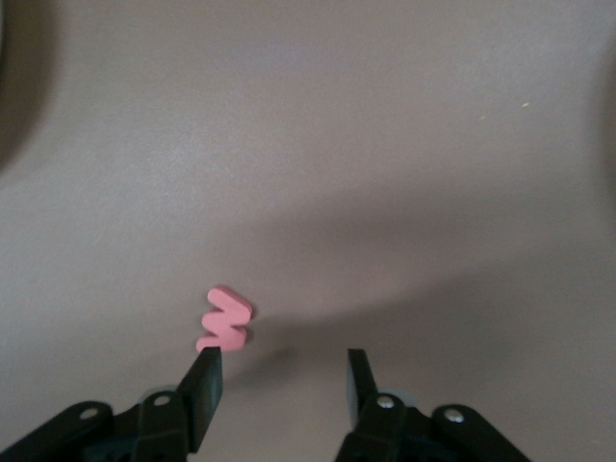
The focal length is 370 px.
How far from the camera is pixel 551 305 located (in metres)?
0.206

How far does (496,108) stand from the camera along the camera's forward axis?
0.195 metres

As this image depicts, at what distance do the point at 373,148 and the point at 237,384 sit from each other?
0.486 ft

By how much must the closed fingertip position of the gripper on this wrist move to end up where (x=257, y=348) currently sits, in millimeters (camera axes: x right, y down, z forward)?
(-18, 4, 40)

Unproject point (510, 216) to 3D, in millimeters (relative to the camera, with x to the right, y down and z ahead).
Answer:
(108, -9, 201)

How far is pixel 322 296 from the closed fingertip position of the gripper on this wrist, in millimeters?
49

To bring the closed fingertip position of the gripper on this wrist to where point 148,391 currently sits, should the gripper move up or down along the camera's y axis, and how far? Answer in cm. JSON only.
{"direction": "down", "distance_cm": 2.5}

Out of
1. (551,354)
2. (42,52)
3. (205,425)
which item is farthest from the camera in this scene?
(551,354)

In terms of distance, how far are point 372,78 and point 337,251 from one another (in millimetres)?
92

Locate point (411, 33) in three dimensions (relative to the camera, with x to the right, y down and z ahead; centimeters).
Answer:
(5.2, -10.2, 19.0)

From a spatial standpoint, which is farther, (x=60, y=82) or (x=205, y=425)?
(x=60, y=82)

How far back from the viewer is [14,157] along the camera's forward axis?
19.0 centimetres

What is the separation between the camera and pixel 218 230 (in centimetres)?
19.7

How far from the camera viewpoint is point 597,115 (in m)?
0.196

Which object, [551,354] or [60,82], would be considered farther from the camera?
[551,354]

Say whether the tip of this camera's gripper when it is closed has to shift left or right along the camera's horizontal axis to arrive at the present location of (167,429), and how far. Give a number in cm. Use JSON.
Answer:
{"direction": "left", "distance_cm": 2.8}

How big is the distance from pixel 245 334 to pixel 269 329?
13 millimetres

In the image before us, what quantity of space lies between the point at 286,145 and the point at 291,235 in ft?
0.153

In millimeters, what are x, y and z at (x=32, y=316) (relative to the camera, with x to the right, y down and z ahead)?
(-150, 45, 198)

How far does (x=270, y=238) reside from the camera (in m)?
0.198

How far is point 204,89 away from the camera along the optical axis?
7.46 inches

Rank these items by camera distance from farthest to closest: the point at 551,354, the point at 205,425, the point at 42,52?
1. the point at 551,354
2. the point at 42,52
3. the point at 205,425

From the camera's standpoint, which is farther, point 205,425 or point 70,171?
point 70,171

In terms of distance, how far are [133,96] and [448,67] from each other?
0.163 metres

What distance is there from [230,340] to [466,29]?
20.3cm

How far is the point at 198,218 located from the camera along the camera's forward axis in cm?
19.6

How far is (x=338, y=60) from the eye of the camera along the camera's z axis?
0.623 ft
